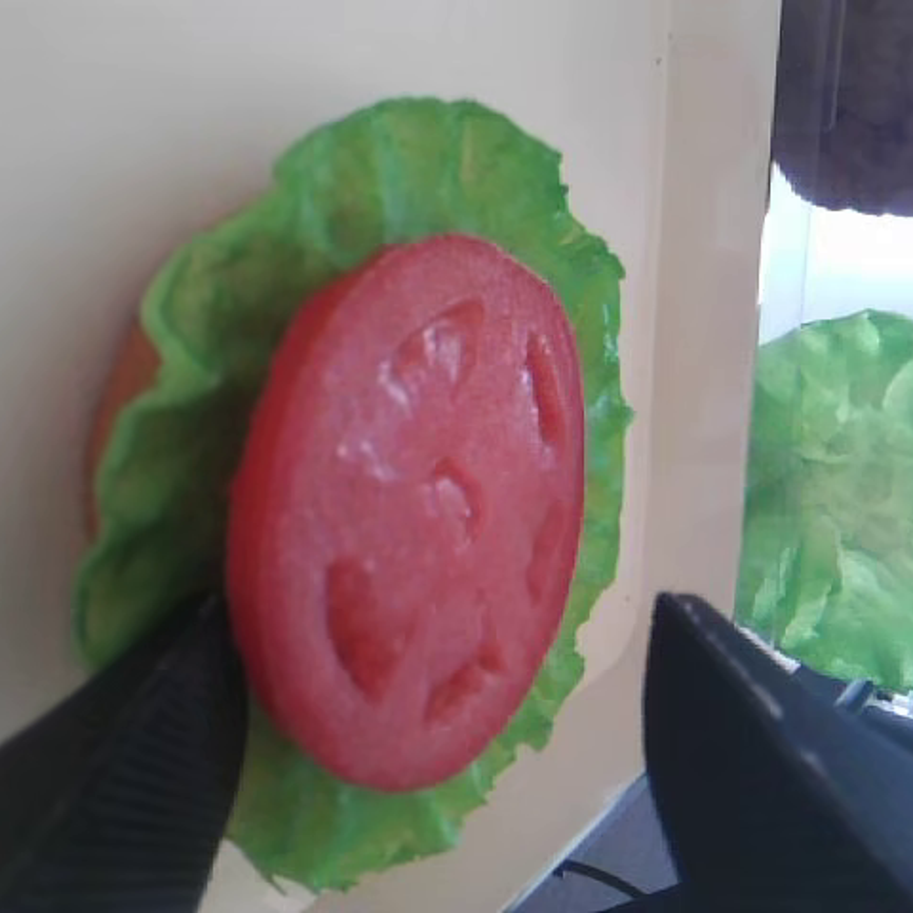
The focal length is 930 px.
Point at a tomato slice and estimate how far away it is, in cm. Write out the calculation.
Location: (407, 485)
Endpoints: (382, 788), (430, 239)
Apparent size = √((430 − 382)² + (788 − 239)²) = 551 px
Physical size ≈ 7.0 cm
Depth = focal length × physical size / apparent size = 930 × 7.0 / 551 = 11.8 cm
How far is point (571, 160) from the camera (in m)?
0.205
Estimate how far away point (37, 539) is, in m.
0.123
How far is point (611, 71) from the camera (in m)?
0.211
